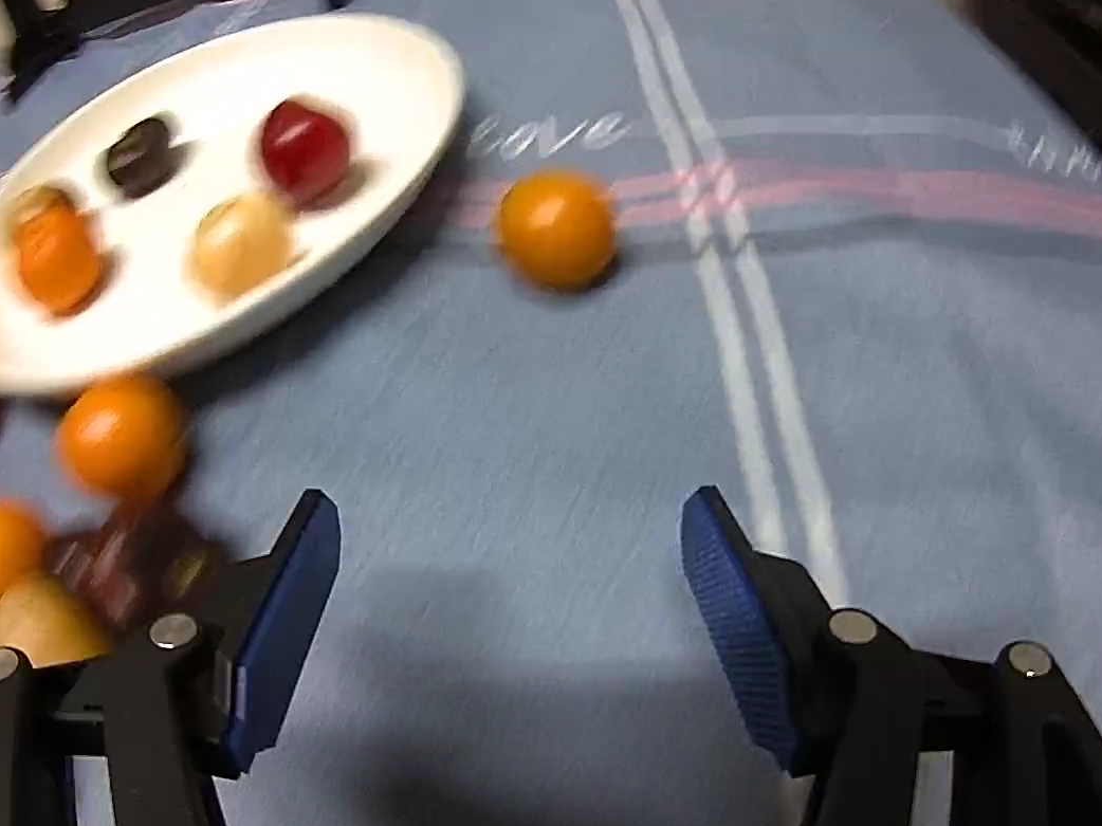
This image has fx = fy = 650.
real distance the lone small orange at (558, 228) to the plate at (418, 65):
13.7 centimeters
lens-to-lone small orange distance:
19.3 centimeters
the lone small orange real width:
3.8 centimeters
